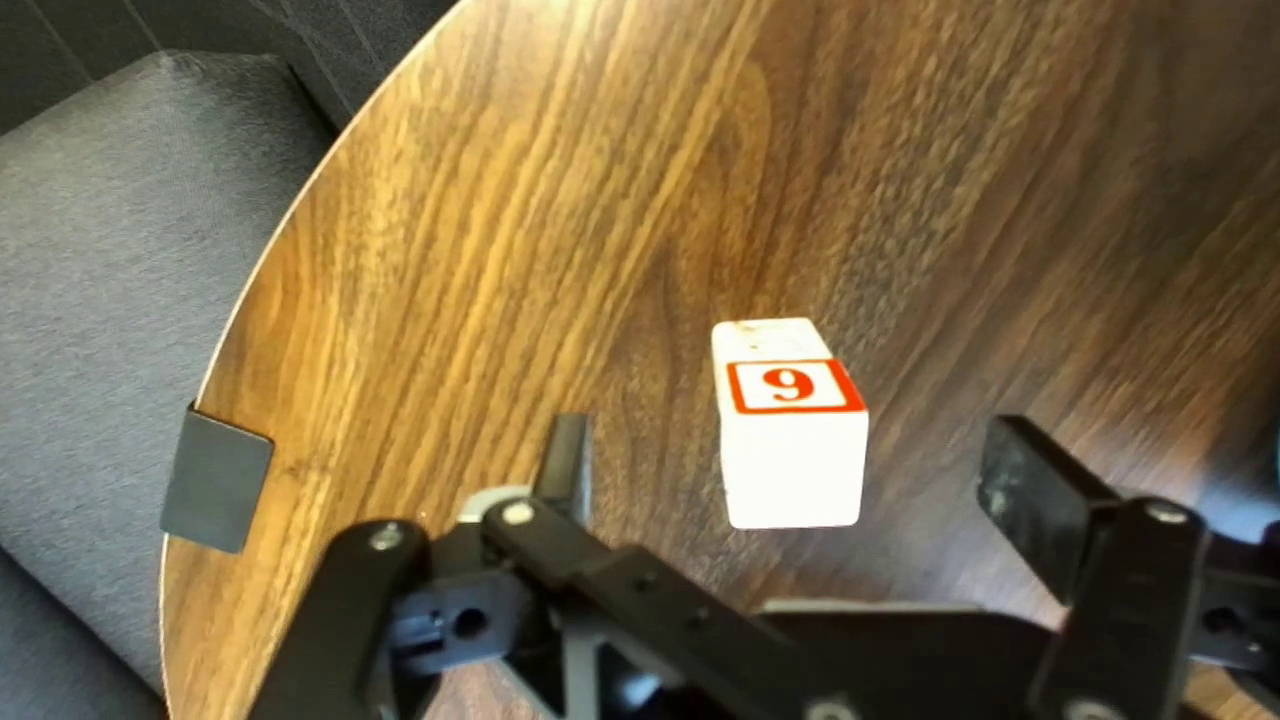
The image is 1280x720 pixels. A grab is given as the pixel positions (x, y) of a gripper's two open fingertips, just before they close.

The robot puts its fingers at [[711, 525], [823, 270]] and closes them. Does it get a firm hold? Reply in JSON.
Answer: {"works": true}

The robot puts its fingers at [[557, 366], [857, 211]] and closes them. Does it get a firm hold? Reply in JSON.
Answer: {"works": false, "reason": "misses"}

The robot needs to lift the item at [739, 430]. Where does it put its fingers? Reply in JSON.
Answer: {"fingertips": [[674, 416], [873, 406]]}

